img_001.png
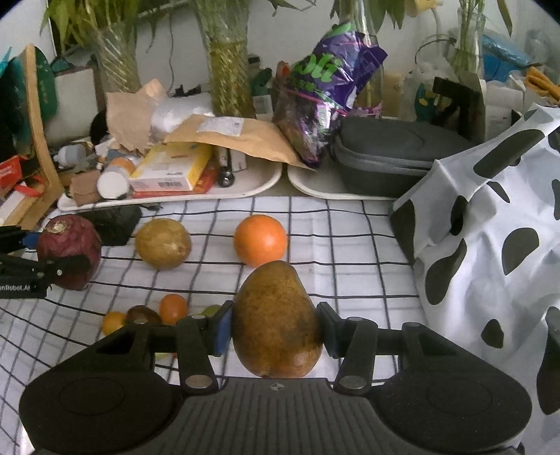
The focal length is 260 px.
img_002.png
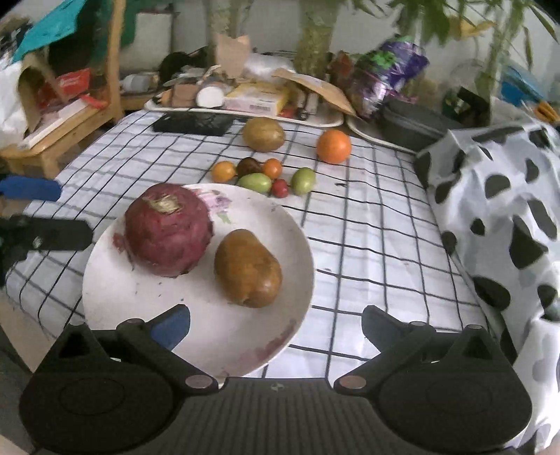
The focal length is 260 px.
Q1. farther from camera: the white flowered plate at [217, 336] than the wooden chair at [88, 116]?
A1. No

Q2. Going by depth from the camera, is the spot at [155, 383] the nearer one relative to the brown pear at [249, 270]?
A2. Yes

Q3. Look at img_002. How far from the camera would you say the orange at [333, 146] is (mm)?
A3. 343 mm

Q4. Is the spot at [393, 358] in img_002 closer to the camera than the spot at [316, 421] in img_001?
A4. No

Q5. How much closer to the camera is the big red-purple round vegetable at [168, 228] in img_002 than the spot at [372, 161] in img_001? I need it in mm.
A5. 89 mm

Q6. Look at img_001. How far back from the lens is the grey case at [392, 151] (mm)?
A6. 263 mm

